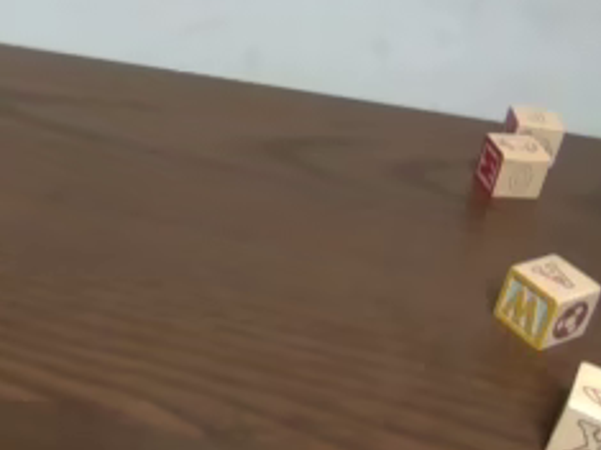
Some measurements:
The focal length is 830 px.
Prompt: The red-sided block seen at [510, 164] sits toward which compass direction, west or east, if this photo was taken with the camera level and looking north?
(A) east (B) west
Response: A

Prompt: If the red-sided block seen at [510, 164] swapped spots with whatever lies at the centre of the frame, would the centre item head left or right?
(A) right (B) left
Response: A

